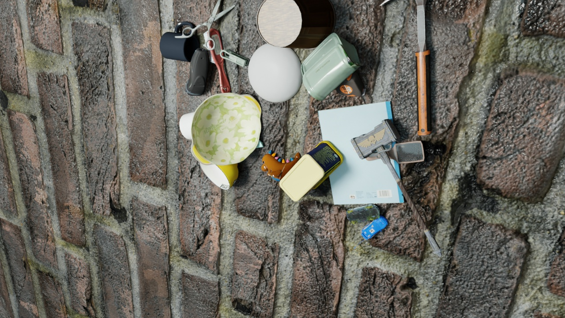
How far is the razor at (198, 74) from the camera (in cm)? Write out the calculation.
Edge pixels: (202, 48), (194, 95)
Actual size across the line of sight ~ 12.8 cm
Size in pixels = sqrt((202 - 194)**2 + (95 - 48)**2) = 48 px
Focal length ~ 410 px
Distance = focal length * actual size / size in pixels = 410 * 12.8 / 48 = 109.3 cm
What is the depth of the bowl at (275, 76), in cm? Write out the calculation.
Edge pixels: (274, 46), (274, 102)
Actual size across the line of sight ~ 14.0 cm
Size in pixels = 102 - 46 = 56 px
Distance = focal length * actual size / size in pixels = 410 * 14.0 / 56 = 102.5 cm
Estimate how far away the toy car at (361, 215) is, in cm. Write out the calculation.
Edge pixels: (347, 217), (379, 210)
Actual size across the line of sight ~ 8.5 cm
Size in pixels = sqrt((379 - 347)**2 + (217 - 210)**2) = 33 px
Distance = focal length * actual size / size in pixels = 410 * 8.5 / 33 = 105.6 cm
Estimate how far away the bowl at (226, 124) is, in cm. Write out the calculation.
Edge pixels: (225, 93), (225, 165)
Actual size across the line of sight ~ 18.9 cm
Size in pixels = 165 - 93 = 72 px
Distance = focal length * actual size / size in pixels = 410 * 18.9 / 72 = 107.6 cm
